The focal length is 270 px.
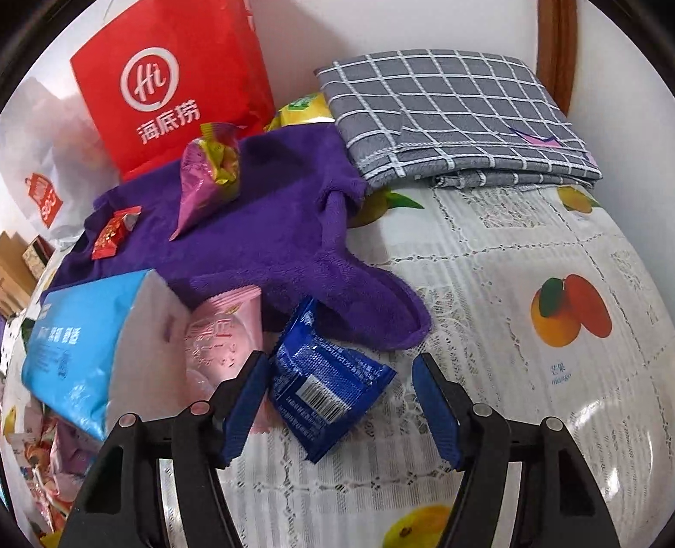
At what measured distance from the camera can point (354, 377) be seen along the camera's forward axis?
96 mm

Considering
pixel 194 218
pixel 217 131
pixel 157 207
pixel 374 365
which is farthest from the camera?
pixel 157 207

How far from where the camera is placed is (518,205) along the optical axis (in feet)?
0.626

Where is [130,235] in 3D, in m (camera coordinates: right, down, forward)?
(-0.238, -0.048, 0.235)

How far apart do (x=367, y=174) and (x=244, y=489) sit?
0.218m

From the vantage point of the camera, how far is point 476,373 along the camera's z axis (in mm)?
112

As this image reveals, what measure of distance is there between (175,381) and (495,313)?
0.180m

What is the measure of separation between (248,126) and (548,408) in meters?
0.360

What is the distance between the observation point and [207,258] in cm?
18.3

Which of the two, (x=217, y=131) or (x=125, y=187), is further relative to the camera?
(x=125, y=187)

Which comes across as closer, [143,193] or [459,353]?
[459,353]

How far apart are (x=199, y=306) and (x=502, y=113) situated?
1.210ft

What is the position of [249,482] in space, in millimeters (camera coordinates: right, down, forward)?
(-42, 97, 91)

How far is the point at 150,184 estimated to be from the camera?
0.274 meters

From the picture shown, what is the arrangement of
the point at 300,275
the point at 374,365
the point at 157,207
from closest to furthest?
the point at 374,365 → the point at 300,275 → the point at 157,207

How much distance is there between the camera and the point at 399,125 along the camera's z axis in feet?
0.707

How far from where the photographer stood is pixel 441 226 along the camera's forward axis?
0.588 feet

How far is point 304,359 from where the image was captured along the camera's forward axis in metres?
0.101

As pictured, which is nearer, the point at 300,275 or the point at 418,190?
the point at 300,275

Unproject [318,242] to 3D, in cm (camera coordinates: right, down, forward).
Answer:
(-1.2, -2.1, 17.3)

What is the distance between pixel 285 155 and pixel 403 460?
0.278 m

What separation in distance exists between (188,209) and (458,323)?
0.217 meters

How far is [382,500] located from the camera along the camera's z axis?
0.081m
